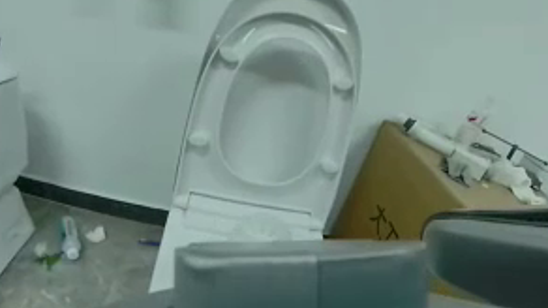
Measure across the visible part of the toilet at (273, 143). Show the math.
True size ≈ 36.4 cm
Edges: (186, 125), (344, 159)
Size in pixels = √((344 − 186)² + (159 − 125)²) = 162 px
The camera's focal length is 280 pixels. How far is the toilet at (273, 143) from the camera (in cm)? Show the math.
Distance = focal length × true size / size in pixels = 280 × 36.4 / 162 = 62.9 cm
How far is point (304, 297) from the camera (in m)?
0.063
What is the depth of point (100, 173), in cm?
99.7
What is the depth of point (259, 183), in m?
0.638
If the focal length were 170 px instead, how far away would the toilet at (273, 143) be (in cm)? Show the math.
Distance = focal length × true size / size in pixels = 170 × 36.4 / 162 = 38.2 cm
